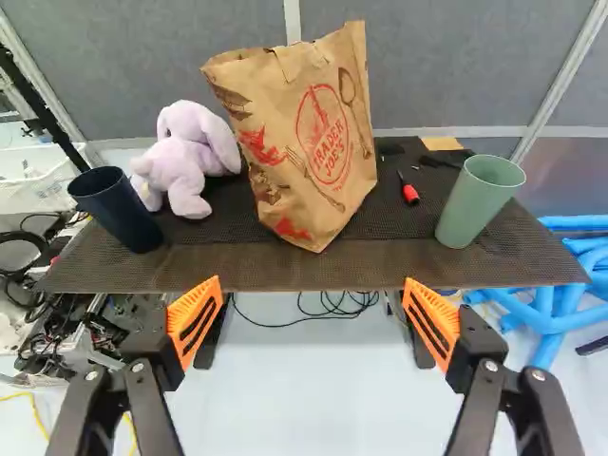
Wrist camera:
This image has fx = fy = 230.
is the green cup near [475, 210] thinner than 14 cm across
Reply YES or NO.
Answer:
YES.
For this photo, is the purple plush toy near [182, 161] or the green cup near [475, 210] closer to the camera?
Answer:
green cup
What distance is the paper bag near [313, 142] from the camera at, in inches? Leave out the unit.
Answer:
17.2
